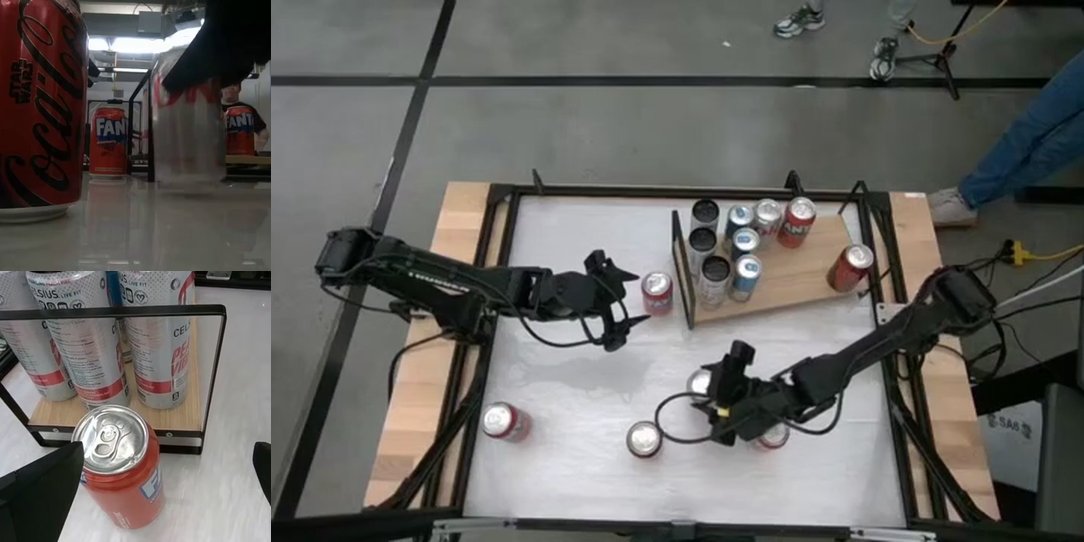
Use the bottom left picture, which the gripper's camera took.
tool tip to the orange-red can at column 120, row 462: 5.1 cm
